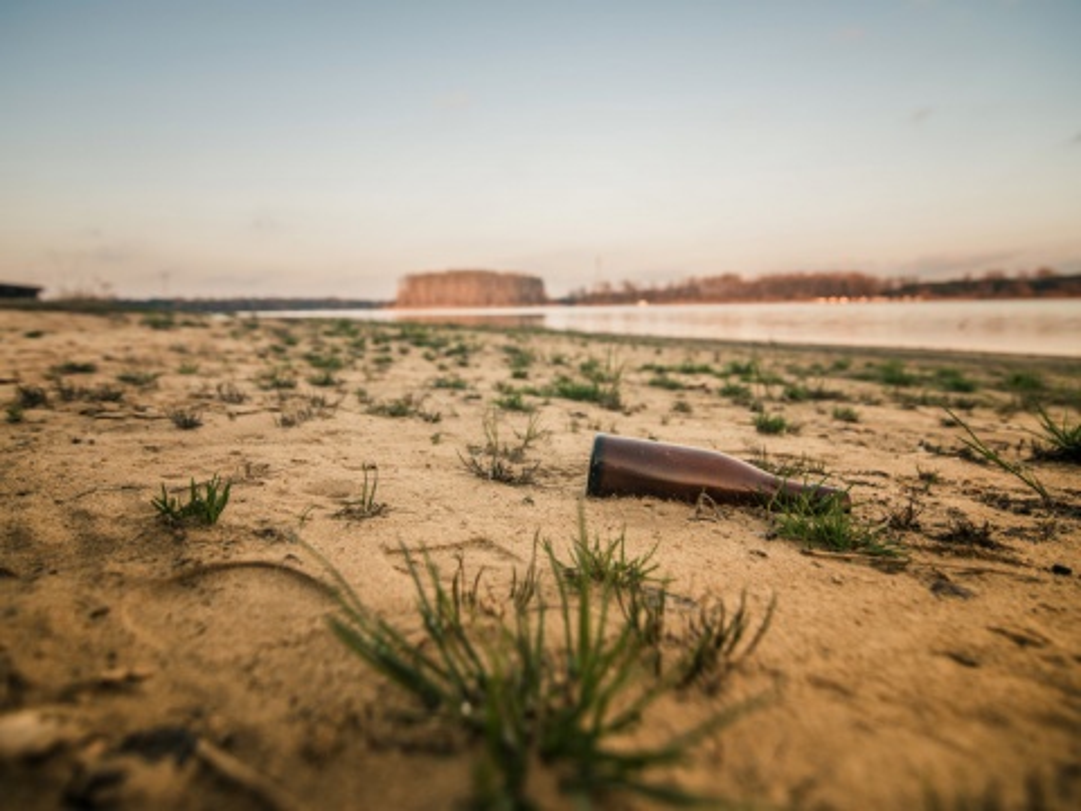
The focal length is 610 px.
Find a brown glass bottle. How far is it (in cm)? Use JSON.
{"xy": [688, 474], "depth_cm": 59.2}
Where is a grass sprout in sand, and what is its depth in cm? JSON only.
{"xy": [827, 526], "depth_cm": 50.2}
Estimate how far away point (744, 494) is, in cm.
59.3
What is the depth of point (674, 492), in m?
0.591
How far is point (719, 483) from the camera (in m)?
0.595
